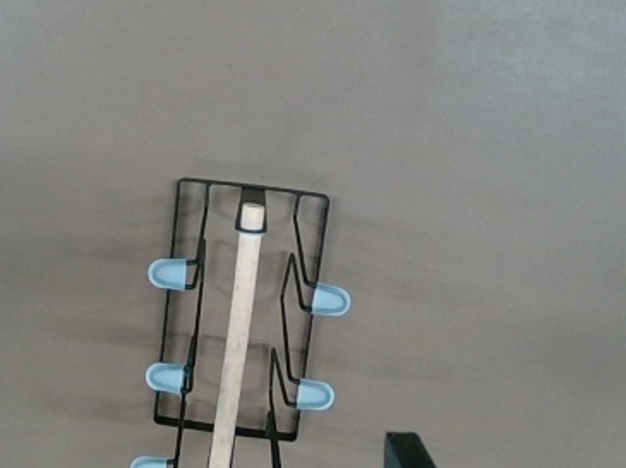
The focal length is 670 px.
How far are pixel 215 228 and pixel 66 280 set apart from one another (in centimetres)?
14.3

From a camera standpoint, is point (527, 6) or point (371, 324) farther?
point (371, 324)

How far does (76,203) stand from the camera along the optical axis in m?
0.561

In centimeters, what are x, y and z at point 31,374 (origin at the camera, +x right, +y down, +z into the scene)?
(-25.9, 13.0, 59.3)

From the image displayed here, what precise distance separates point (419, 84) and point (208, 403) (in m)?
0.338

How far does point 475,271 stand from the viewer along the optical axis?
0.599 meters

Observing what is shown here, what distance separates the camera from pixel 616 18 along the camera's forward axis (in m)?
0.558

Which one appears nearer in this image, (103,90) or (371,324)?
(103,90)

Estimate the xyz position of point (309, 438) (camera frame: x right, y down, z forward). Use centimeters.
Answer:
(-0.5, 18.7, 62.4)

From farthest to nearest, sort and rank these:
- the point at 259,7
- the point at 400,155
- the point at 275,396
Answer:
1. the point at 275,396
2. the point at 400,155
3. the point at 259,7

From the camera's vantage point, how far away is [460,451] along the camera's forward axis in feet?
2.088

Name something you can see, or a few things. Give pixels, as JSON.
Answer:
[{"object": "holder", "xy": [242, 359]}]

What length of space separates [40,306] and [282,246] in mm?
225

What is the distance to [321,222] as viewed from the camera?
58.0 centimetres

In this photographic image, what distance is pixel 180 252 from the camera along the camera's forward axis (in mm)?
578

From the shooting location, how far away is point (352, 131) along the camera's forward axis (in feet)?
1.850

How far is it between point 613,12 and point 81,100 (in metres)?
0.443

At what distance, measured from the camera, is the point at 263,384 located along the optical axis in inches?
23.99
